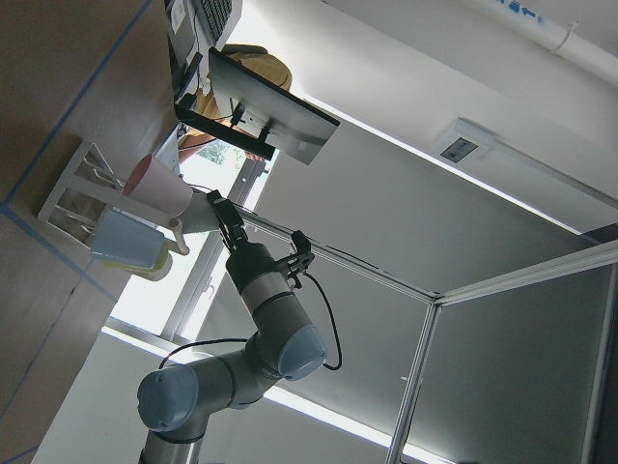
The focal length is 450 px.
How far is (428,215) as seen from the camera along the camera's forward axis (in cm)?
291.6

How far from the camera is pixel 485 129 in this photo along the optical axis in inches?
100.08

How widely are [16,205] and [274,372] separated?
392 millimetres

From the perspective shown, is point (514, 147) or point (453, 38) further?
point (514, 147)

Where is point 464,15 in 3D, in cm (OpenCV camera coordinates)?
(79.5, -111.8, 229.2)

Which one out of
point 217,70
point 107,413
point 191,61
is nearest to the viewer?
point 217,70

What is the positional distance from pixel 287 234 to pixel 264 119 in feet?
1.31

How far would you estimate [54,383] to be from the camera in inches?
40.65

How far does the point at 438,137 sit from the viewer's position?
8.951 feet

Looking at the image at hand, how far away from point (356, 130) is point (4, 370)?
2523 mm

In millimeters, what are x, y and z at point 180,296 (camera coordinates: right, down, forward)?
(-761, 363, 2644)

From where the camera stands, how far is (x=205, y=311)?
264.8 centimetres

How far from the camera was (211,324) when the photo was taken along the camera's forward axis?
2505 millimetres

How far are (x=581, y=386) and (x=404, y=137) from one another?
6.394ft

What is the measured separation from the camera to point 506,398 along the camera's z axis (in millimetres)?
2727

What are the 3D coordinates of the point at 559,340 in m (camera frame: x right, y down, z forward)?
(1.609, 0.683, 2.885)

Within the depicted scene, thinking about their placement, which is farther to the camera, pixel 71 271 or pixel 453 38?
pixel 453 38

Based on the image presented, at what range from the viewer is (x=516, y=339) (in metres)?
2.82

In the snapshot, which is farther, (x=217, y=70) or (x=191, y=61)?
(x=191, y=61)

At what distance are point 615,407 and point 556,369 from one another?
384 mm

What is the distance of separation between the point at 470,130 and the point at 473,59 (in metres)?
0.41

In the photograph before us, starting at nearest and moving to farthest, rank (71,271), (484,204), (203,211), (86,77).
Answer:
(86,77) < (203,211) < (71,271) < (484,204)

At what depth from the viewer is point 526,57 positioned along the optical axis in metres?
2.33
